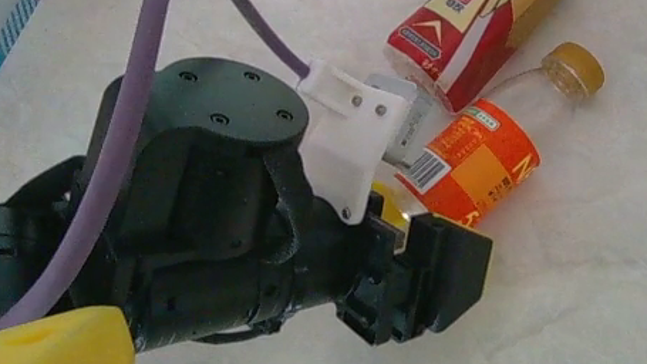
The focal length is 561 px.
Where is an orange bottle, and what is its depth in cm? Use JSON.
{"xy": [488, 161], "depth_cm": 33.6}
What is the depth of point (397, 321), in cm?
28.1
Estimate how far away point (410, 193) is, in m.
0.340
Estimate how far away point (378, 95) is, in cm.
26.9
